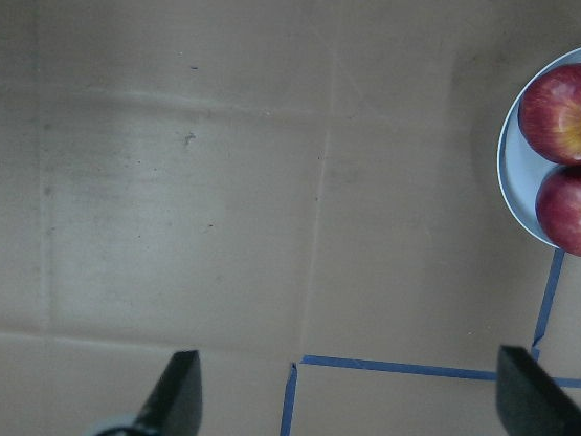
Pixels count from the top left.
distance left right from fingers to the plate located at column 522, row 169?
Right: 174 mm.

What is the projected distance from the fingertips to the plate along the approach direction?
278 mm.

